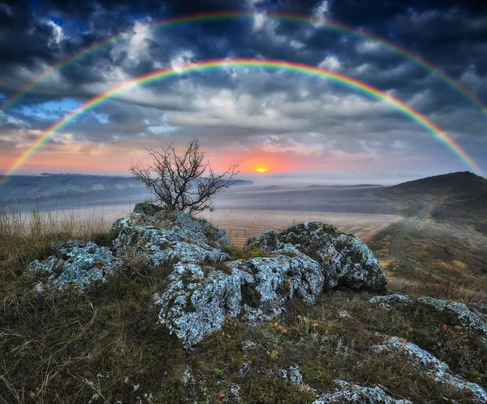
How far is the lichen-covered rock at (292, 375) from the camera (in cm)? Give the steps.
Edges: (281, 375), (302, 375)
Real size ≈ 29.2 cm
Size in pixels = 302 - 281 = 21 px
Focal length ≈ 240 px
Distance from the camera = focal length · real size / size in pixels = 240 · 29.2 / 21 = 333.7 cm
